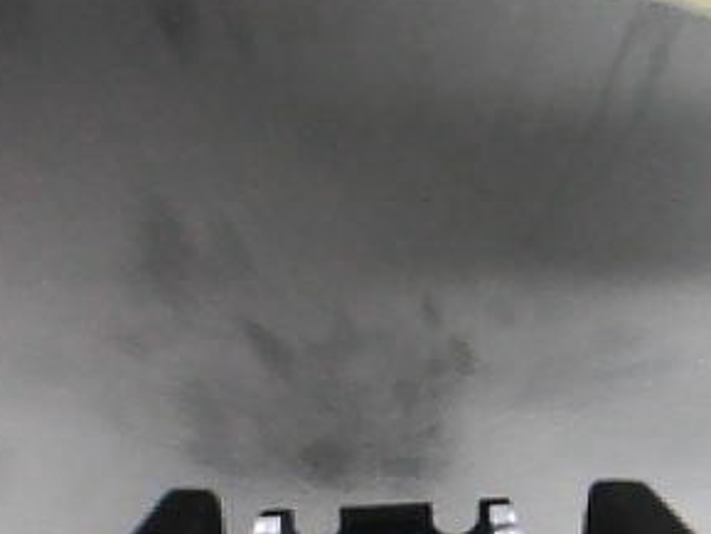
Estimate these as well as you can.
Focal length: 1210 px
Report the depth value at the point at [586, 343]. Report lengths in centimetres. roughly 20.1 centimetres
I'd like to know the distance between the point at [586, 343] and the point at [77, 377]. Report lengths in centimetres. roughly 8.8 centimetres
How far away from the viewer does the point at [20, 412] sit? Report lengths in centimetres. roughly 21.4 centimetres
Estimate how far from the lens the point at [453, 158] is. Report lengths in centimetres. roughly 20.2 centimetres
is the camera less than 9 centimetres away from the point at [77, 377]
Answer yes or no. no
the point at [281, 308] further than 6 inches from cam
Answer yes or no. yes
